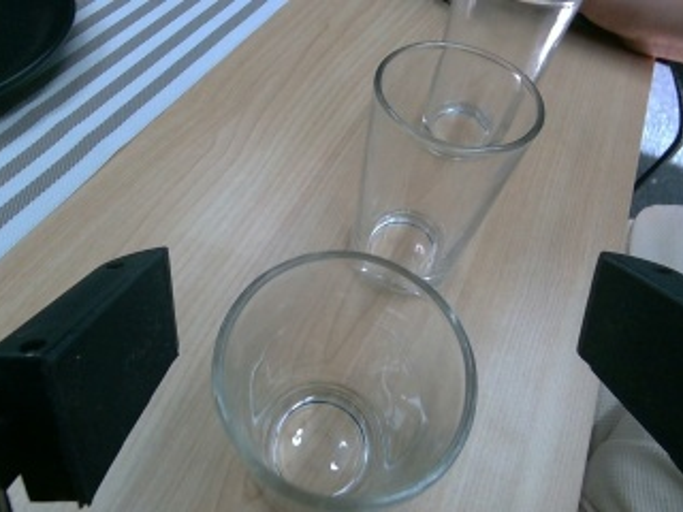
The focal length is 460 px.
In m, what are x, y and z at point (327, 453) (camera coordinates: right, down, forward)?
(-0.006, 0.084, 0.197)

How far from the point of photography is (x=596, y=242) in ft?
0.92

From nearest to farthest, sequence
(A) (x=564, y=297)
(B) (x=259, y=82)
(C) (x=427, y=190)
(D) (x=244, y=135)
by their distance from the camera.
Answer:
(C) (x=427, y=190) → (A) (x=564, y=297) → (D) (x=244, y=135) → (B) (x=259, y=82)

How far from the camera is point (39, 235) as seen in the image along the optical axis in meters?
0.24

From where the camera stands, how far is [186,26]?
1.181 feet

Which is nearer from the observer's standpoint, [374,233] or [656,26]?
[374,233]

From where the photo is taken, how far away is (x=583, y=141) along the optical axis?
0.33m

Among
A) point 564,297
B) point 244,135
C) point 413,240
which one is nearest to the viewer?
point 413,240

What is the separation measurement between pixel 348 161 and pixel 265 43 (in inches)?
5.35

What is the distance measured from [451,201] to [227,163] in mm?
162

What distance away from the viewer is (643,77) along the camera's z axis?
380 millimetres

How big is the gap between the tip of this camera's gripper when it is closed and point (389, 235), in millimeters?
94

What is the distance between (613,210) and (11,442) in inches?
12.79

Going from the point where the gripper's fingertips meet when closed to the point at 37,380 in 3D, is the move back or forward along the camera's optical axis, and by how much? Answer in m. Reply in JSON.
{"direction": "back", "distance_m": 0.054}

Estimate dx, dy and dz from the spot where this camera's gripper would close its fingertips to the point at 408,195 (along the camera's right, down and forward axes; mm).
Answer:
(18, -31, 65)

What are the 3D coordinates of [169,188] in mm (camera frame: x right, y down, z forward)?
(-101, -40, 271)

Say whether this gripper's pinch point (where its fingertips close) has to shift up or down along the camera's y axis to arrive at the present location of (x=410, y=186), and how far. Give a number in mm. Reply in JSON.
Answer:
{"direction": "up", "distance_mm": 34}

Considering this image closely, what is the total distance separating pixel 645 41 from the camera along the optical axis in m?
0.38

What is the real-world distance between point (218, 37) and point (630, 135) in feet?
1.04

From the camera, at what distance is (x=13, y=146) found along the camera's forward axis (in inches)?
10.92

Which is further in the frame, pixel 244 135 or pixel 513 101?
pixel 244 135

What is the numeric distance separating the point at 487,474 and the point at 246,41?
333mm

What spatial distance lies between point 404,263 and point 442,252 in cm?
1.9

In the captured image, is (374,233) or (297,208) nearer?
(374,233)

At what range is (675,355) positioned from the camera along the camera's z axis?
0.07 meters

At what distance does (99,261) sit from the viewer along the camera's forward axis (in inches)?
9.48

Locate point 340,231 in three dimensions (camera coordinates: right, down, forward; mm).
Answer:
(-1, -14, 267)
